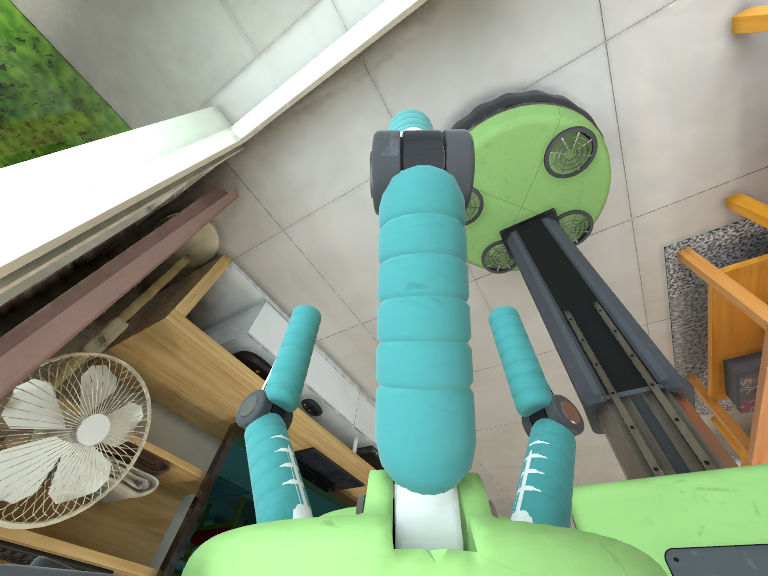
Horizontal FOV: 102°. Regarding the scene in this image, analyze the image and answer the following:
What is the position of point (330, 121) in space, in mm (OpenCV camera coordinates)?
(-188, -584, 1095)

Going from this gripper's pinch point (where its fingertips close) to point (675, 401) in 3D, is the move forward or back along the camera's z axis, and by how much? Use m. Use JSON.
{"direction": "forward", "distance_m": 0.349}

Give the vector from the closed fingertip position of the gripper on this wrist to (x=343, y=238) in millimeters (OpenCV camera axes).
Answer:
(-188, -212, 1246)

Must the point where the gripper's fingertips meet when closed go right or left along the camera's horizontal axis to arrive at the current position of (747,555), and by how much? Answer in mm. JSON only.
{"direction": "right", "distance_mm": 265}

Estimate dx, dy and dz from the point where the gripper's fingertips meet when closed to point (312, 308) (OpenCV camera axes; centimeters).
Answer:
(-4.3, 1.6, 1.6)

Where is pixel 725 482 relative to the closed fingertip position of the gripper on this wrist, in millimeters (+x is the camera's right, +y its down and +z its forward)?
(284, 173, 137)

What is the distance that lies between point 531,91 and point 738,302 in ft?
3.216

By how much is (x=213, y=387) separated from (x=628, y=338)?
1.481 metres

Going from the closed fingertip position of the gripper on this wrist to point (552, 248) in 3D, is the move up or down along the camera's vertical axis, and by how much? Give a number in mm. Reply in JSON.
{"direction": "up", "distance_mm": 103}

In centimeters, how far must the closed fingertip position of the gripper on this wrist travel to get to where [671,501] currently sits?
34.6

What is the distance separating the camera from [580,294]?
0.704 meters

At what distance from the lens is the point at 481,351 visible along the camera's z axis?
174.5cm

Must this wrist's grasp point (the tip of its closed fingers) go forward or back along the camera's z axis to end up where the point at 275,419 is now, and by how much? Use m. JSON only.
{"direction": "back", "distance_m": 0.021}

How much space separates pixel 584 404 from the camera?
0.543 m

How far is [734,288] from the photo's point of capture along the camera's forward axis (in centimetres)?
106.3

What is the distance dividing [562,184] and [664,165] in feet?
1.627

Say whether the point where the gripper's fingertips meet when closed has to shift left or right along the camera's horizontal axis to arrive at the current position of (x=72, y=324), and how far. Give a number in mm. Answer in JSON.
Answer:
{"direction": "left", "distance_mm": 638}

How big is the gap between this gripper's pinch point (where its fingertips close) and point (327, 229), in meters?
1.275

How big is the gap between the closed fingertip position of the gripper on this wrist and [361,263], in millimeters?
1328

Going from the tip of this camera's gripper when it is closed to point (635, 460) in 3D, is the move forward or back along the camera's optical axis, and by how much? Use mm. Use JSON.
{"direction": "forward", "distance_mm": 325}
